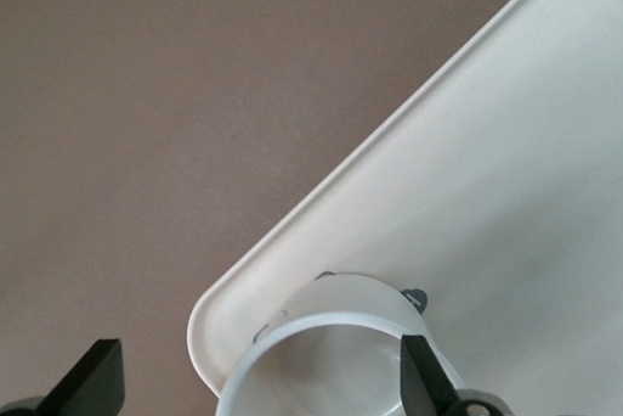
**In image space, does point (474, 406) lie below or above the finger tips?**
Below

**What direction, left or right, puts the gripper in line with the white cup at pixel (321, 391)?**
Right

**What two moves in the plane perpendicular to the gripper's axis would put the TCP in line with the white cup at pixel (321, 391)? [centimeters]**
Right 2.4 cm; down 6.2 cm

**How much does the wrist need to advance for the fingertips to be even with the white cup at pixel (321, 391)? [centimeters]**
7.8 cm

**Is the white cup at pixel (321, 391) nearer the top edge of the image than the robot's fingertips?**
No

